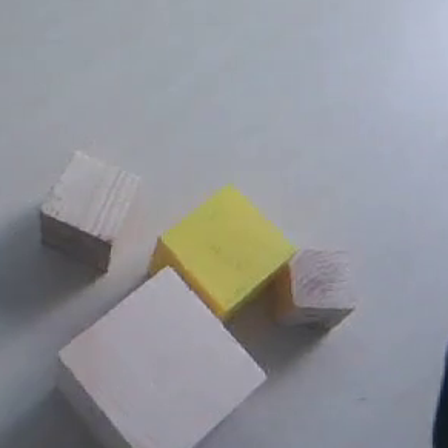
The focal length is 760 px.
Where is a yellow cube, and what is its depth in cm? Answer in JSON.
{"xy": [225, 250], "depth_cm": 44.5}
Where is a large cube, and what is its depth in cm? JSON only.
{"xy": [156, 373], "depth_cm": 39.0}
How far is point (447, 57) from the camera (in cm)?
60.6
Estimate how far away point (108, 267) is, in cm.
48.6
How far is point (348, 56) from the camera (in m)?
0.60
